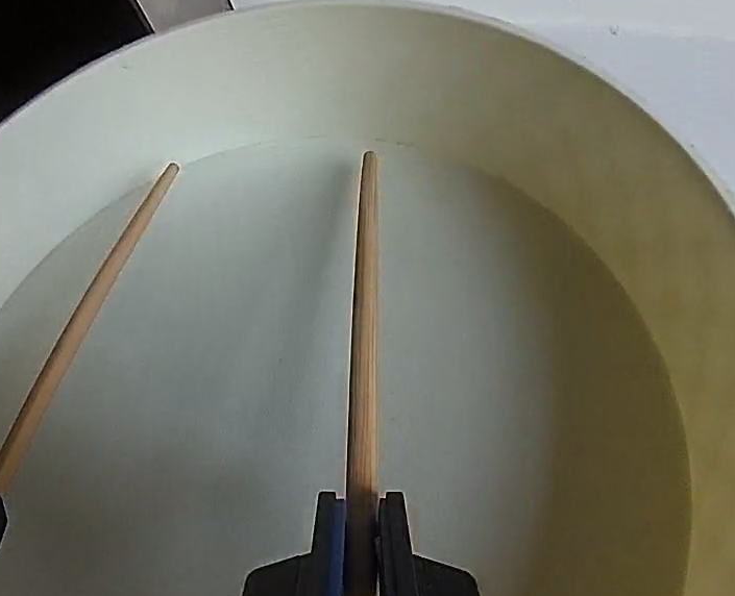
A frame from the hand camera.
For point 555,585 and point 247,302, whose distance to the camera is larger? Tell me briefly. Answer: For point 555,585 versus point 247,302, the deeper object is point 247,302.
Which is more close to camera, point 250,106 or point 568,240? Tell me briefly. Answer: In the depth comparison of point 250,106 and point 568,240, the closer one is point 568,240.
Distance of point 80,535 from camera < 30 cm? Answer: Yes
